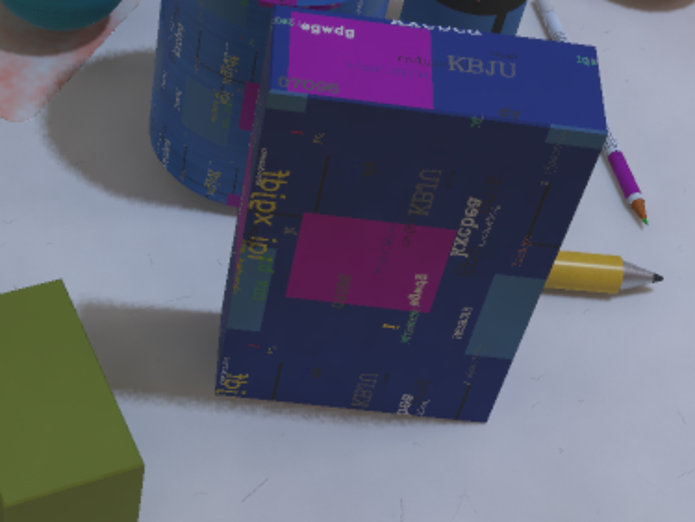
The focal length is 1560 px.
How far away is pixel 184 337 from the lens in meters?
0.595

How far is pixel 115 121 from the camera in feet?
2.173

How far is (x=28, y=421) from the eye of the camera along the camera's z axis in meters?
0.506

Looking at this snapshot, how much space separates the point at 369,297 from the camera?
0.534m

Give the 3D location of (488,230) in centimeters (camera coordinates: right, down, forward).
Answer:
(4.6, -1.0, 50.7)

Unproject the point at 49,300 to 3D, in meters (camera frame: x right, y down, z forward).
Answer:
(-0.104, 0.014, 0.538)

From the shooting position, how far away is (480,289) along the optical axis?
531 millimetres

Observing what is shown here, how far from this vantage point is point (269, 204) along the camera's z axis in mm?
499

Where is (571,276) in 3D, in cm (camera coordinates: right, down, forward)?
(9.1, 0.6, 63.2)

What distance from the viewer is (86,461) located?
499 mm

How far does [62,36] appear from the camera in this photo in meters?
0.690

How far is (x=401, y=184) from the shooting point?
1.611 ft
